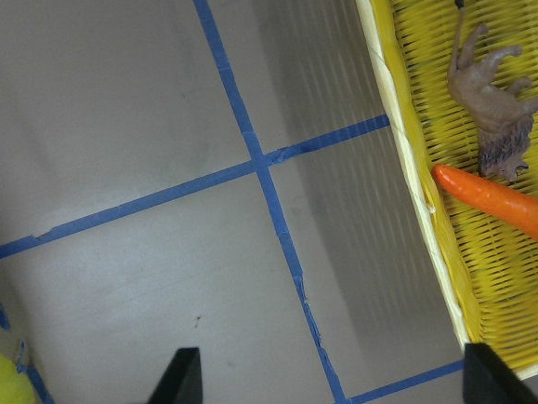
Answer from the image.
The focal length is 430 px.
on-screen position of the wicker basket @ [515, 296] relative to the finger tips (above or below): above
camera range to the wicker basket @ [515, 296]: 367 millimeters
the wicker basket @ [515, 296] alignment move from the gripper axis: right: 172 millimeters, then down: 46 millimeters
